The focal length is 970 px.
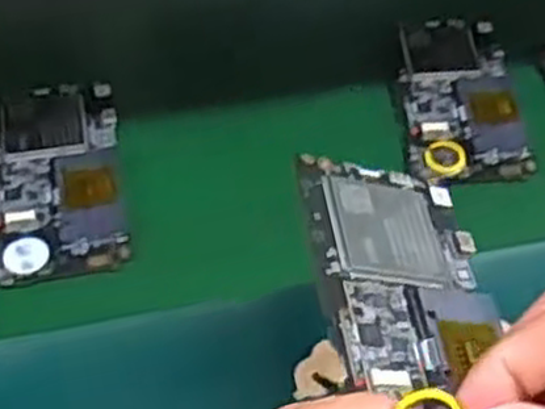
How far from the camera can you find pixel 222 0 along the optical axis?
753mm

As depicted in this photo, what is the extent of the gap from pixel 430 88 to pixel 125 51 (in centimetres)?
29.6

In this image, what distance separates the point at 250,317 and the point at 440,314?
13.1 cm

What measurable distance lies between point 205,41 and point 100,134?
0.891 feet

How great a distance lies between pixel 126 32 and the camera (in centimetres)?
73.7

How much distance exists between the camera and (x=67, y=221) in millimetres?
464

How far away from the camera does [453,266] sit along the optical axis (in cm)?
33.7

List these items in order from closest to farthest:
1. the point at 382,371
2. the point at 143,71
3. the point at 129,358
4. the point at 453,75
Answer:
the point at 382,371 → the point at 129,358 → the point at 453,75 → the point at 143,71

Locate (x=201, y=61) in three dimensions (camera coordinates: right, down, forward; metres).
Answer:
(-0.055, -0.112, 0.764)

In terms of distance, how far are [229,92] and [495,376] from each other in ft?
1.773

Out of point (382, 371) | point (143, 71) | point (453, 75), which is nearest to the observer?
point (382, 371)

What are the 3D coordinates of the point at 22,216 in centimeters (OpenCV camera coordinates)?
(-11.7, 0.5, 46.9)

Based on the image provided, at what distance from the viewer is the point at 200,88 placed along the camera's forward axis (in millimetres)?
770

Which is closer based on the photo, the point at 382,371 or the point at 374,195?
the point at 382,371

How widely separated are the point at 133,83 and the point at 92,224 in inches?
11.98

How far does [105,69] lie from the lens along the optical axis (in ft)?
2.417

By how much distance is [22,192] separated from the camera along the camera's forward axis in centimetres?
47.9

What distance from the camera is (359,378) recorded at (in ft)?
0.947

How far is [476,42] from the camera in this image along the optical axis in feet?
1.811

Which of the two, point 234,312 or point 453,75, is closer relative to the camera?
point 234,312

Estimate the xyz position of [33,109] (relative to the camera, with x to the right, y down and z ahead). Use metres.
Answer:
(-0.124, -0.049, 0.515)

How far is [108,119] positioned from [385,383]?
0.270 m

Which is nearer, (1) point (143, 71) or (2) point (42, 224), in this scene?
(2) point (42, 224)
